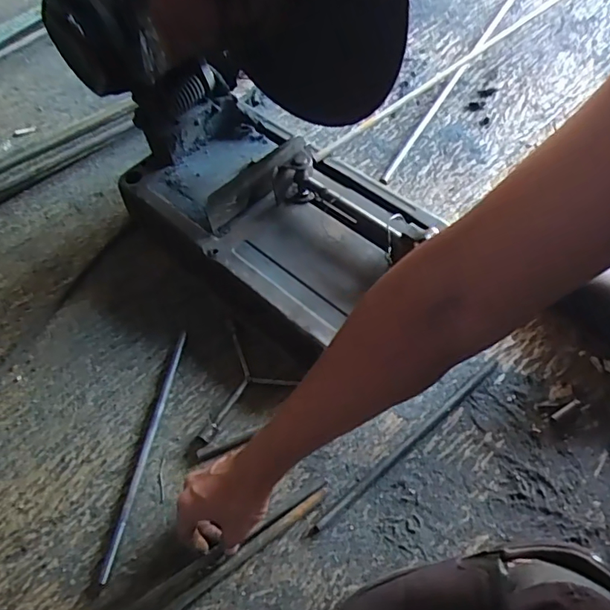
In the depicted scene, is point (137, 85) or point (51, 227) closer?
point (137, 85)

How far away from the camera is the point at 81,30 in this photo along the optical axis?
1.319 feet

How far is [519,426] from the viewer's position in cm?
57.5

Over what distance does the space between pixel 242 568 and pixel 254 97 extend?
782 mm

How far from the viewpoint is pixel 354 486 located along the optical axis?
544mm

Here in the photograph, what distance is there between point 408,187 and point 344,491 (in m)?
0.476

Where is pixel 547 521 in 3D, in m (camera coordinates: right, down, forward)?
(0.261, 0.232, 0.524)

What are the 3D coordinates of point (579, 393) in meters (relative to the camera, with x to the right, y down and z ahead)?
(0.339, 0.109, 0.603)

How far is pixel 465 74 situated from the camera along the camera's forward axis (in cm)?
90.8

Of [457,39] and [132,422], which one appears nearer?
[132,422]

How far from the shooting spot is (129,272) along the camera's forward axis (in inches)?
28.09

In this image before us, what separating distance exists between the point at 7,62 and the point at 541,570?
1.248 metres

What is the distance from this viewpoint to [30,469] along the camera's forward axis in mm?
570

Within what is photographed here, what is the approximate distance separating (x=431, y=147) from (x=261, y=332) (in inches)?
17.55

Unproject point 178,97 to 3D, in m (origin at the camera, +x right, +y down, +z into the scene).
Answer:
(-0.175, -0.289, 0.677)

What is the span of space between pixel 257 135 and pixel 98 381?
43.0 cm

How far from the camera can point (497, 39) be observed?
35.14 inches

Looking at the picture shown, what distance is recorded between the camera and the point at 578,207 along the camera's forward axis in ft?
0.840

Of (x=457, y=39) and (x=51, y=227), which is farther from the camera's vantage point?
(x=457, y=39)

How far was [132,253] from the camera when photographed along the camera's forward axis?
727 millimetres

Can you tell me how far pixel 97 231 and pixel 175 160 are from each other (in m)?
0.173

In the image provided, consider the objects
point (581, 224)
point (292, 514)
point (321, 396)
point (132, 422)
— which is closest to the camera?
point (581, 224)

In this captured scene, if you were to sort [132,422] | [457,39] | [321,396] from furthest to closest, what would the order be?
[457,39] → [132,422] → [321,396]
